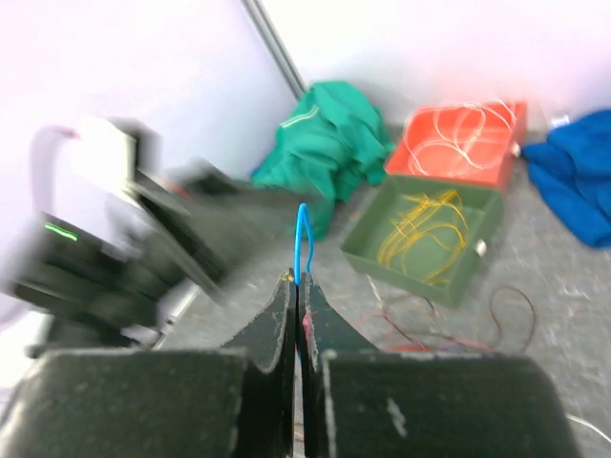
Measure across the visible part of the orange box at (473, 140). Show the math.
True size ≈ 20.3 cm
Edges: (406, 131), (518, 146)
Size in the image = sqrt((518 - 406)^2 + (146 - 131)^2) = 113 px
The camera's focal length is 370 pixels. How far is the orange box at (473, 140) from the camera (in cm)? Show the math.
Distance from the camera = focal length * true size / size in the image = 370 * 20.3 / 113 = 66.5 cm
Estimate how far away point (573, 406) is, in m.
0.407
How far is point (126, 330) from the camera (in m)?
0.331
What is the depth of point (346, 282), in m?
0.651
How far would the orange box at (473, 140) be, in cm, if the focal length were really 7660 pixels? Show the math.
Distance from the camera = focal length * true size / size in the image = 7660 * 20.3 / 113 = 1376.1 cm
